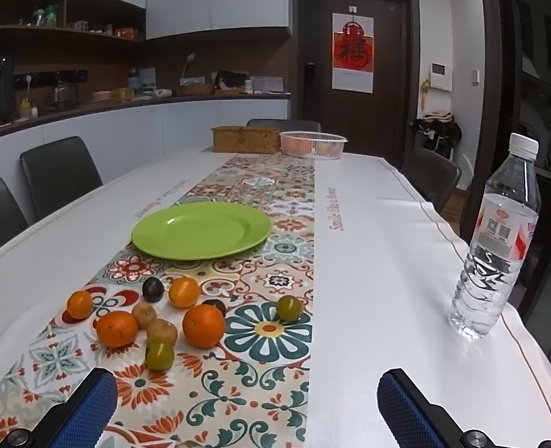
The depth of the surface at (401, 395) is 8 centimeters.
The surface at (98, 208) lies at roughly 64 centimeters from the camera.
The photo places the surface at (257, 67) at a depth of 220 centimeters.
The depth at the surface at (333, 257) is 45 centimeters.
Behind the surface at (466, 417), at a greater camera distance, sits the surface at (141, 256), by 23 centimeters.
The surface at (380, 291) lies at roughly 38 centimeters from the camera.
